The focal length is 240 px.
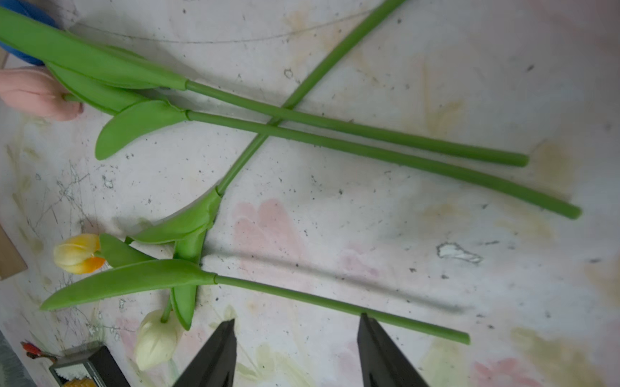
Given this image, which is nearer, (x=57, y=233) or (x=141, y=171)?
(x=141, y=171)

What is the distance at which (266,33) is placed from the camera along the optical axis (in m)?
0.119

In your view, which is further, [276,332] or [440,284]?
[276,332]

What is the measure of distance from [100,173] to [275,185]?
0.163 metres

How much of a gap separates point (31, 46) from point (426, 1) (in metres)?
0.192

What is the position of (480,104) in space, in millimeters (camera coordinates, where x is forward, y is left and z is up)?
(100, -67, 33)

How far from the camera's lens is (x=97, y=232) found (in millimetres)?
216

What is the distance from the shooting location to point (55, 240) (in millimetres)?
248

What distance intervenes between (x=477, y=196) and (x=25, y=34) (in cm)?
23.1

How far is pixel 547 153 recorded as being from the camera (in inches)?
3.86

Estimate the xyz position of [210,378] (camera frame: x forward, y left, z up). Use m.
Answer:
(0.066, 0.028, -0.049)

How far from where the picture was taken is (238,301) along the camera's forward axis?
176 mm

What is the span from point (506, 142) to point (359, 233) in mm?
71

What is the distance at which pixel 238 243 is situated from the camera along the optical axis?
0.161 metres

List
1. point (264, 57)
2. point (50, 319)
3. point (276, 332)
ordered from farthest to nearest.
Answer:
point (50, 319), point (276, 332), point (264, 57)

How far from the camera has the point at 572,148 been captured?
0.096m

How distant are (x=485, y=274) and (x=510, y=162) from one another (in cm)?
5.0

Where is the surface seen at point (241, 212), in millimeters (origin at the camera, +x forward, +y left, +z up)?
(153, 45, -11)

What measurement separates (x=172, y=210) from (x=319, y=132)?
12.6 centimetres

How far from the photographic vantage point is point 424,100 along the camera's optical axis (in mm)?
106

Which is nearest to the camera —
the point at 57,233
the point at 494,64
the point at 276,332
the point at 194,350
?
the point at 494,64

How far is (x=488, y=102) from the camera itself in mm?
99

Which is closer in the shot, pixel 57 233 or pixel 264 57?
pixel 264 57
